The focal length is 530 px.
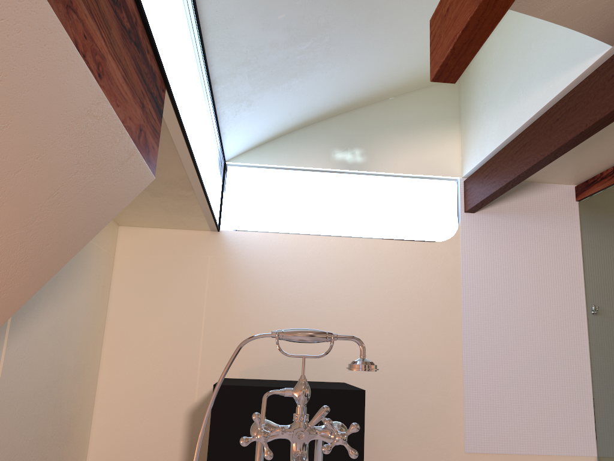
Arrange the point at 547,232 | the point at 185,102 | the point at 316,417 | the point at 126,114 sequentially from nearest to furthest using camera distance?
the point at 316,417
the point at 126,114
the point at 185,102
the point at 547,232

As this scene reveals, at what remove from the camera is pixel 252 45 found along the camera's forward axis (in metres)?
3.07

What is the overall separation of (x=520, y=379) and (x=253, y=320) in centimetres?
220

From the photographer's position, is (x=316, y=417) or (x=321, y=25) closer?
(x=316, y=417)

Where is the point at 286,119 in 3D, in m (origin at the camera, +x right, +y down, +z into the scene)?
(-0.17, -1.07, 4.31)

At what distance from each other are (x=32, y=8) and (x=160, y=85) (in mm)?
986

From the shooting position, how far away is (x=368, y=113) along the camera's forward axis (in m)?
4.73

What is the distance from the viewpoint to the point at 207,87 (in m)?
3.20

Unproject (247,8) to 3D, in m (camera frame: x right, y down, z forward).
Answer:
(-0.31, -1.25, 2.73)

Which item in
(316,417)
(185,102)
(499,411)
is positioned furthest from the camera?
(499,411)

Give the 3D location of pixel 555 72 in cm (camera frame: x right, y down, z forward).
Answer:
(150, -108, 321)

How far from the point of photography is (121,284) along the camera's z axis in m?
4.19

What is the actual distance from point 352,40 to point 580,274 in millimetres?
2751

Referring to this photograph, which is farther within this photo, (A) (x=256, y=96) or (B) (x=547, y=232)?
(B) (x=547, y=232)

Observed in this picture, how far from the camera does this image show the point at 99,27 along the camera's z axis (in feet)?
4.06

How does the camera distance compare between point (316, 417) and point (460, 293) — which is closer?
point (316, 417)

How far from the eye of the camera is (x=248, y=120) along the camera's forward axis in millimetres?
3970

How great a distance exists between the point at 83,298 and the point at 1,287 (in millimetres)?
2113

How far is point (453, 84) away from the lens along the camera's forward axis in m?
4.88

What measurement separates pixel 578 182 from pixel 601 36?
7.88 feet

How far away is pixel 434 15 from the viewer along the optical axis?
214 cm

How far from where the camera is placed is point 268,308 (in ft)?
13.9

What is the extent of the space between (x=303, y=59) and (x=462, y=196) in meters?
1.92
